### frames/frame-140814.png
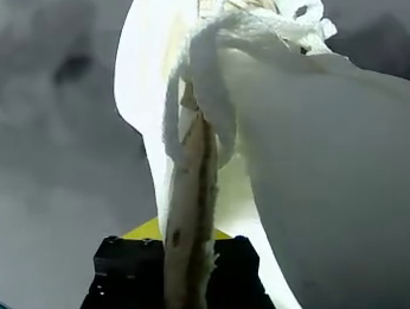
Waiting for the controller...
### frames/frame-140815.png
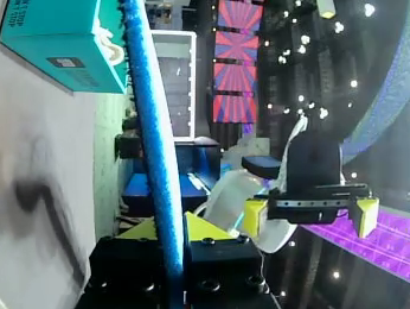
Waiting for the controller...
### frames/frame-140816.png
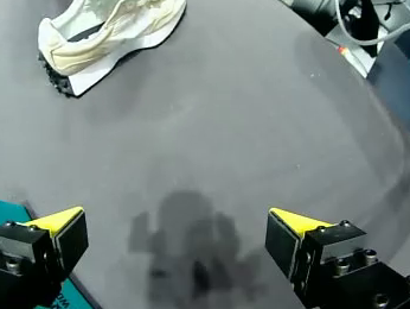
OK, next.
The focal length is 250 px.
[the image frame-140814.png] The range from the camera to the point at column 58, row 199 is 23.2 centimeters.
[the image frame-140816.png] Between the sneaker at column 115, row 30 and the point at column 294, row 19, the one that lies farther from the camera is the point at column 294, row 19.
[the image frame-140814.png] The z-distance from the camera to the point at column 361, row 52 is 17.0 centimeters.
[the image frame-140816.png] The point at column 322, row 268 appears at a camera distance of 7.0 centimeters.
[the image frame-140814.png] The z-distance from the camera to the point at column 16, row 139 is 23.0 centimeters.
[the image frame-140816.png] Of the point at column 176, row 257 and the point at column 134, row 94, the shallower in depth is the point at column 176, row 257.
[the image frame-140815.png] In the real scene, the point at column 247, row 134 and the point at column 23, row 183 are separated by 709.0 centimeters, point to point.
